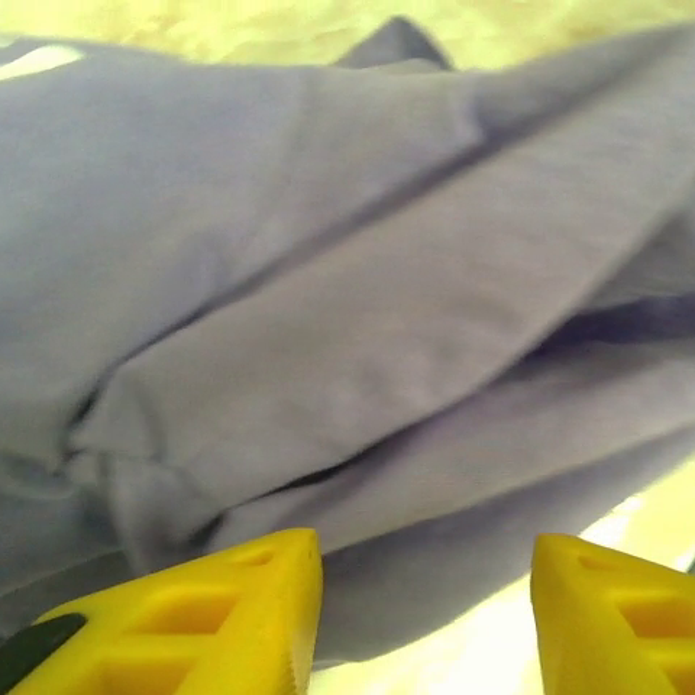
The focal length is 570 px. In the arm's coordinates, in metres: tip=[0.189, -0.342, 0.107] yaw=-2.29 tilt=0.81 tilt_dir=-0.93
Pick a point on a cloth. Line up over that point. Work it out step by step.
Cloth: at (394, 303)
Spot straight below the gripper: (362, 553)
Offset right in the image ≈ -0.006 m (as if seen from straight overhead; perspective puts the point's pixel right of the landing spot)
Offset up in the image ≈ 0.046 m
Image right, in the arm's axes = (cos(yaw), sin(yaw)) = (cos(-2.29), sin(-2.29)) = (-0.659, -0.752)
Image up, in the arm's axes = (-sin(yaw), cos(yaw)) = (0.752, -0.659)
Move = offset right × image right + offset up × image up = -0.006 × (-0.659, -0.752) + 0.046 × (0.752, -0.659) = (0.039, -0.026) m
New position = tip + move = (0.189, -0.342) + (0.039, -0.026) = (0.228, -0.368) m
Distance to move = √(0.039² + (-0.026)²) = 0.047 m
Lined up before moving (within 0.02 m)? 0.047 ≥ 0.02, so no
